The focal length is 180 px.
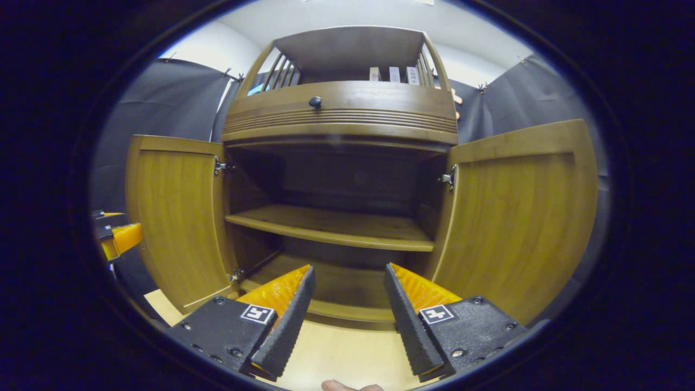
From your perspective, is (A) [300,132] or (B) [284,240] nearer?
(A) [300,132]

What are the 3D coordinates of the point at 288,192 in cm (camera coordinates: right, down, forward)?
(-26.2, -3.4, 72.6)

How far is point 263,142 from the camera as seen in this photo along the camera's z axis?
0.349 metres

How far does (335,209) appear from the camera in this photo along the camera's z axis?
0.664 m

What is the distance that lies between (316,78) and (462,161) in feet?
2.480

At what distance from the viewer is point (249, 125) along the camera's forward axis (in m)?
0.335

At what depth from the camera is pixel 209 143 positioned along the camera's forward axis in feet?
0.986

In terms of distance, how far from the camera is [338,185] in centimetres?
69.2

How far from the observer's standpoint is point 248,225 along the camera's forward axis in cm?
39.1

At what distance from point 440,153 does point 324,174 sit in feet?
1.543

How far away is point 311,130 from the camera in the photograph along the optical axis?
1.030 feet

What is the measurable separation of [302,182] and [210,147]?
17.14 inches

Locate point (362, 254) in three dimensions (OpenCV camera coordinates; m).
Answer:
(0.059, 0.269, 0.718)

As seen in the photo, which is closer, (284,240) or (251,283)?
(251,283)

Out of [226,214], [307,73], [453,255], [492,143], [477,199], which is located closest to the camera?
[492,143]

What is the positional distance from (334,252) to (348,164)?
0.435 meters

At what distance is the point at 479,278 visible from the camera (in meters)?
0.161

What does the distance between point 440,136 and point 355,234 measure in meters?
0.295

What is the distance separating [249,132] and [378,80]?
1.674 feet

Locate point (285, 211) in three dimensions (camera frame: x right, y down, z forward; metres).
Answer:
(-0.213, 0.046, 0.562)

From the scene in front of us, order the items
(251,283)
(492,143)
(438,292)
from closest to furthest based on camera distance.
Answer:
(438,292)
(492,143)
(251,283)

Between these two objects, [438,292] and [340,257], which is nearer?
[438,292]

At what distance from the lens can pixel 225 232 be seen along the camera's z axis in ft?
1.317
